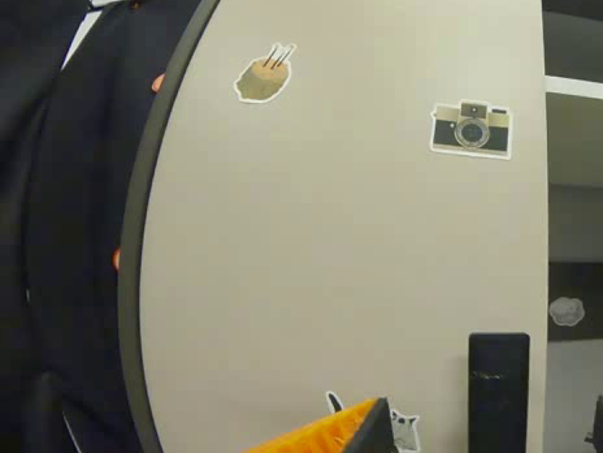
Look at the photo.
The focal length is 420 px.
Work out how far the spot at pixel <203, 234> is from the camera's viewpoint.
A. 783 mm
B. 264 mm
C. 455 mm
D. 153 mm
B
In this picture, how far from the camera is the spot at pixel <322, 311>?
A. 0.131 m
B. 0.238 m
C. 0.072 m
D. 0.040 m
B
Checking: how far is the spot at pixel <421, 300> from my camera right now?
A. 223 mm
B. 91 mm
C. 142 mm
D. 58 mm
A
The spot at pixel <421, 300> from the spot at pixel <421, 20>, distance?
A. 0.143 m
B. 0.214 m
B
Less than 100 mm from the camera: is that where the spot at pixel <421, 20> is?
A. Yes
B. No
B
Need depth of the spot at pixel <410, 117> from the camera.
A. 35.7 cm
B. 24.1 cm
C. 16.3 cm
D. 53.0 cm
B
